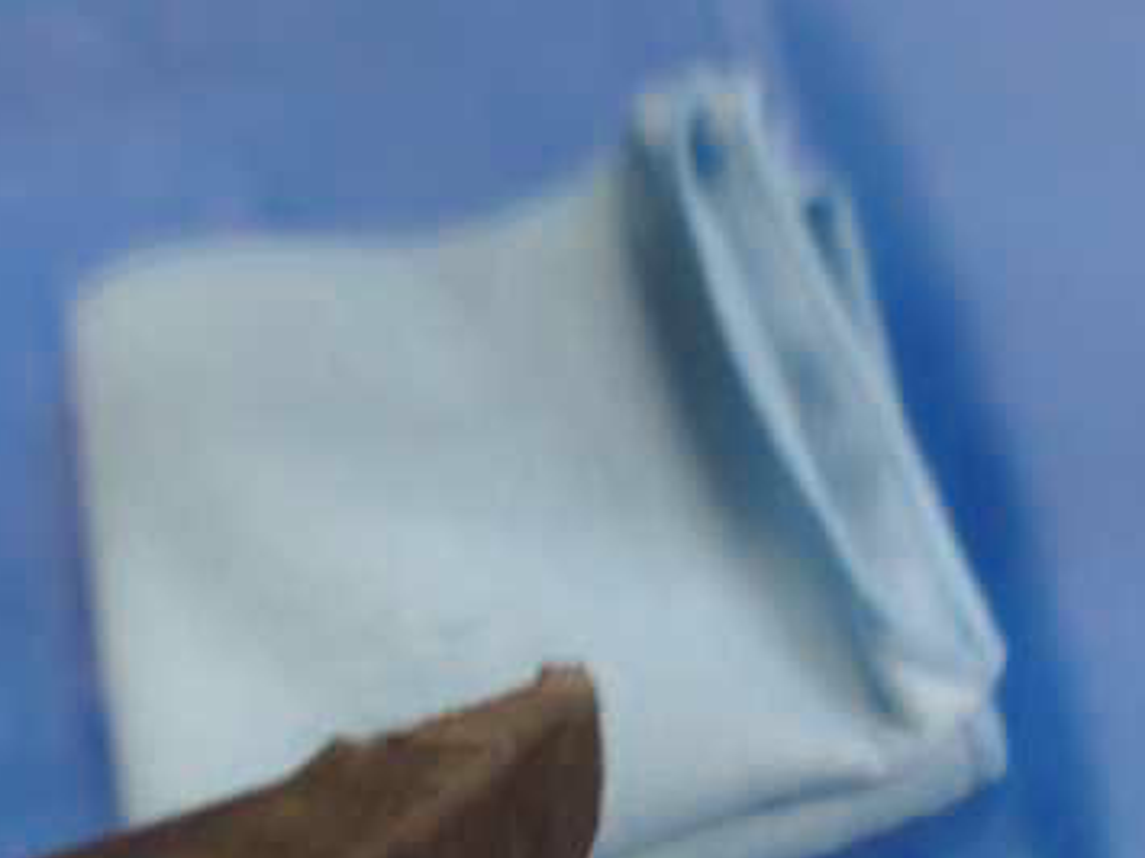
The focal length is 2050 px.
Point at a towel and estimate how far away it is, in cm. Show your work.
Position in the image: (591, 427)
Endpoints: (105, 676), (905, 415)
Size in pixels = √((905 − 105)² + (676 − 415)²) = 841 px
Actual size ≈ 14.5 cm
Distance = focal length × actual size / size in pixels = 2050 × 14.5 / 841 = 35.3 cm
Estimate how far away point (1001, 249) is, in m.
0.401
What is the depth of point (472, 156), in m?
0.429
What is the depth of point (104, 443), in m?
0.375
